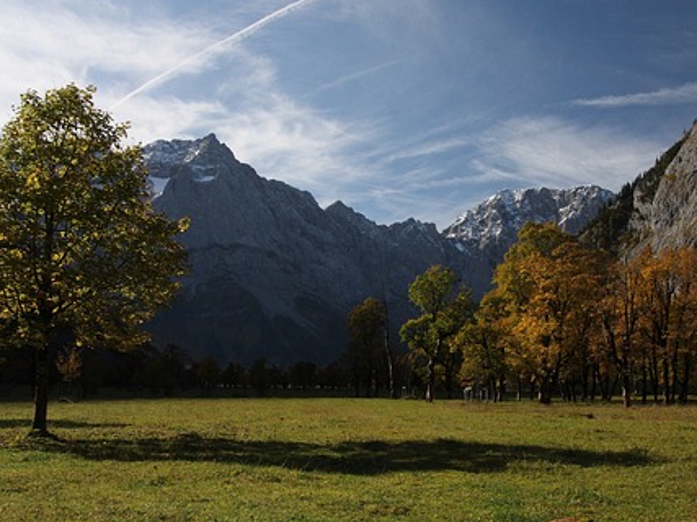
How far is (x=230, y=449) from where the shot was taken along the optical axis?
1191 inches

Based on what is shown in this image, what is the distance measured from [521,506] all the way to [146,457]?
16.5 meters

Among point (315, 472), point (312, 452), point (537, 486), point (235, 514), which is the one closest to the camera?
point (235, 514)

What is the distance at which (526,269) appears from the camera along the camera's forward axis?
64749 mm

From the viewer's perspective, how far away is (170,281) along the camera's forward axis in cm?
3571

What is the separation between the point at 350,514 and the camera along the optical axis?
55.7 ft

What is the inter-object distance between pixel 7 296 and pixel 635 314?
2301 inches

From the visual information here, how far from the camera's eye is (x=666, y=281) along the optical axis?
226 ft

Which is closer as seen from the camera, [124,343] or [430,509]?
[430,509]

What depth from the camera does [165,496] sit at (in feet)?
63.8

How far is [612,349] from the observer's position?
215ft

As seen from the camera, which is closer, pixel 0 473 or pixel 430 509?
pixel 430 509

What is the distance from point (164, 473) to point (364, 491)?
25.2ft

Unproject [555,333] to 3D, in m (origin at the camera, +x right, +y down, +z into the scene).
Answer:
(19.54, 6.84, 59.98)

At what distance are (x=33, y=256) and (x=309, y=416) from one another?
24787mm

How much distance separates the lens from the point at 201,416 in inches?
2041

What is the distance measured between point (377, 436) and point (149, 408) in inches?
1496

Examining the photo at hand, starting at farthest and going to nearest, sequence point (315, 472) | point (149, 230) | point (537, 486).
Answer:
point (149, 230)
point (315, 472)
point (537, 486)

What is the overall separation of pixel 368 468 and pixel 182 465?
23.0 feet

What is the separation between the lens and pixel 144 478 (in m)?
22.3

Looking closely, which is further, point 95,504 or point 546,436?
point 546,436

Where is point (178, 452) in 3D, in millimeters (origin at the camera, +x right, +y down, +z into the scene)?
(-7289, 8296, 29010)

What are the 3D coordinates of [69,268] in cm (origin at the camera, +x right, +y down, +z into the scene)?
(-1423, 35, 3448)
